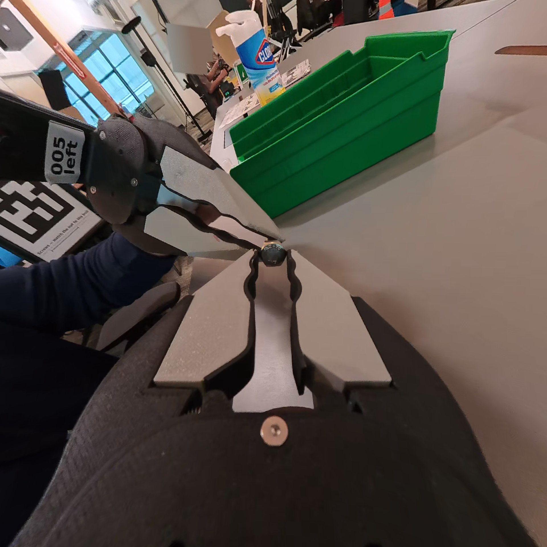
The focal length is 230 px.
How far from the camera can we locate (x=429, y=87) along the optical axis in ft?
0.883

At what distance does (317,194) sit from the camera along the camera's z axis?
1.170 feet

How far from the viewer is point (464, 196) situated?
0.765 feet

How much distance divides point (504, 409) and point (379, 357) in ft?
0.434

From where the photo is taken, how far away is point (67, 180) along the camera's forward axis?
166 millimetres

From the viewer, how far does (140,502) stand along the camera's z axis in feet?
0.132

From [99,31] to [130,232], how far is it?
7.078m

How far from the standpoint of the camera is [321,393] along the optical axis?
0.070m

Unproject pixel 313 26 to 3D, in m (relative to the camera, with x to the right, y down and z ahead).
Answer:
(0.767, -4.734, 4.396)

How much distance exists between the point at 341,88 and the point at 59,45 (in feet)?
17.553

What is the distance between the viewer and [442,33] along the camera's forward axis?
0.247 meters

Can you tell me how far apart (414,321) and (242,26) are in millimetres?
762

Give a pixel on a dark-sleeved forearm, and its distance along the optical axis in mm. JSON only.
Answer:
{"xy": [74, 284], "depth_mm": 329}

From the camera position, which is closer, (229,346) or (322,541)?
(322,541)

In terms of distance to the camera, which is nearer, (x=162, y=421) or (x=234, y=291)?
(x=162, y=421)

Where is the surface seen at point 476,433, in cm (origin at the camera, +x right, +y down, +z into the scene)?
(11.8, 9.3, 13.3)

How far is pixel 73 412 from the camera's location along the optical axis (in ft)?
0.943

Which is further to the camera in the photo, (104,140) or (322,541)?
(104,140)
